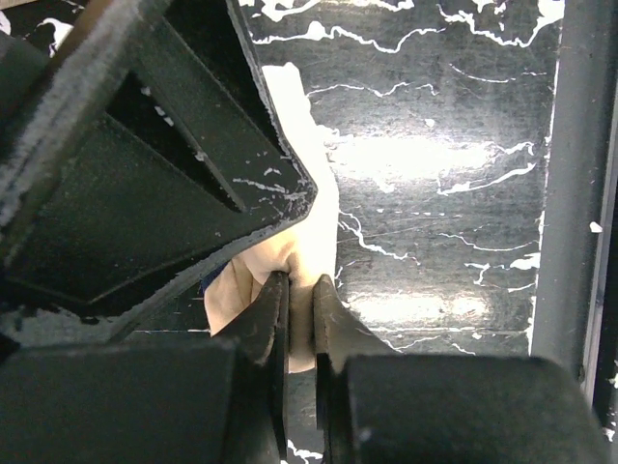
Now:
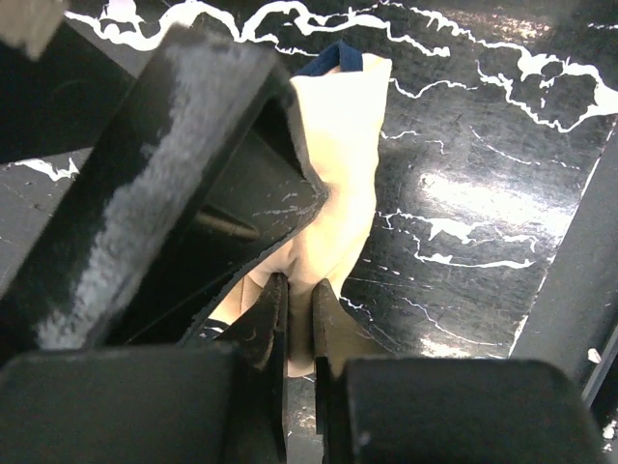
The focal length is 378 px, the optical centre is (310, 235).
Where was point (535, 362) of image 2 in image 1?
on the gripper
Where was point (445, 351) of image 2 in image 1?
[489, 267]
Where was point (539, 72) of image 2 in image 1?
[491, 2]
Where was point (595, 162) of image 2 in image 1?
[556, 64]
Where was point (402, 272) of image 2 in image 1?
[432, 211]
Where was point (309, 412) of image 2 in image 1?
hidden
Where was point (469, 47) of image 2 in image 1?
out of view
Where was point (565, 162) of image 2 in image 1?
[534, 72]
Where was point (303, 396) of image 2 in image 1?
hidden
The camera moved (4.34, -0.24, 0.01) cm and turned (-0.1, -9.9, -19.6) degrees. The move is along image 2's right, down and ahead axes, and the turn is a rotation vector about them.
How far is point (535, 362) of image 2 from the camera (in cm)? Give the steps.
Same point in image 1: it moves with the camera, so can't triangulate
Estimated depth ~ 3.4 cm
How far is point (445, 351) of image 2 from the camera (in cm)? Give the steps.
Same point in image 1: (489, 267)
Lens distortion: small
Without the rotation = (489, 267) rotated by (0.1, 9.9, 19.6) degrees = (551, 345)
Shift in x = 551 - 445 = 106 px
Pixels from centre = 551 - 310 = 241 px
Depth = (focal length * move right - pixels from centre * move ahead) / shift = (378 * 4.34 - 241 * 0.01) / 106 = (1640.52 - 2.41) / 106 = 1638.11 / 106 = 15.5 cm
